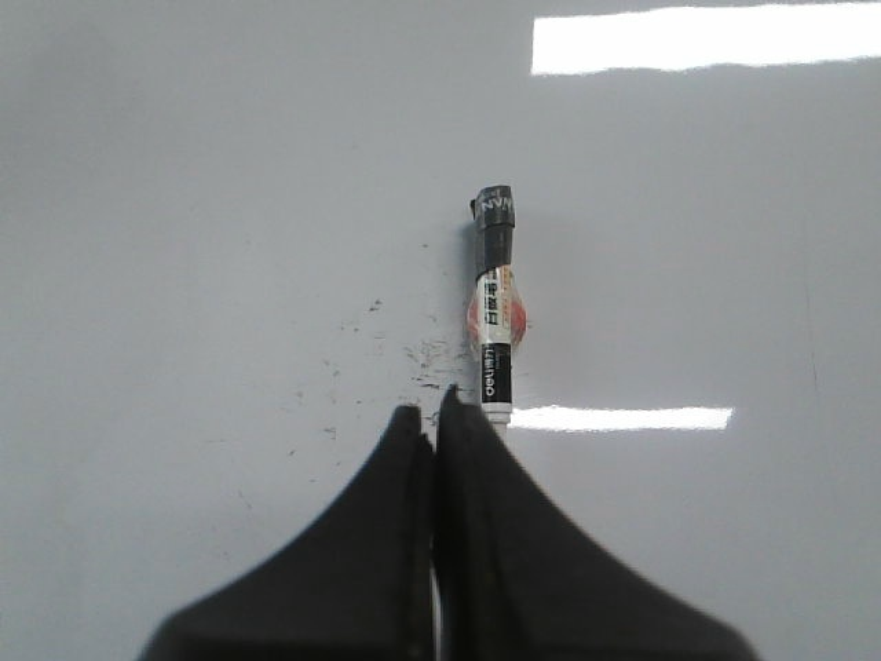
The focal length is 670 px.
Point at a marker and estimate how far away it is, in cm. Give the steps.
Location: (497, 316)
Opposite edges: (468, 312), (523, 312)
Apparent size = 523 − 468 = 55 px
True size ≈ 2.7 cm
Distance from the camera = focal length × true size / apparent size = 670 × 2.7 / 55 = 32.9 cm
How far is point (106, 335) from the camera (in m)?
0.35
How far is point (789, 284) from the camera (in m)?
0.35
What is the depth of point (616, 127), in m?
0.37
